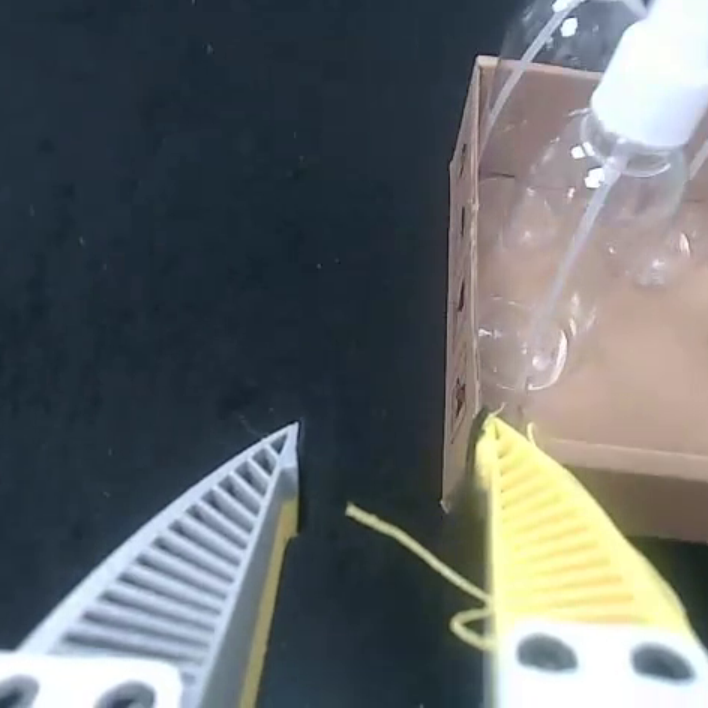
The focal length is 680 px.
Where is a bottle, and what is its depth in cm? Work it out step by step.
Location: (609, 179)
Edges: (547, 147), (674, 211)
Apparent span = sqrt((674 - 547)^2 + (211 - 147)^2) = 142 px
Real span ≈ 3.5 cm
Distance = focal length * real span / apparent span = 680 * 3.5 / 142 = 16.8 cm
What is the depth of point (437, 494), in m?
0.208
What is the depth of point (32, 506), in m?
0.192
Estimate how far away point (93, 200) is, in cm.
25.5
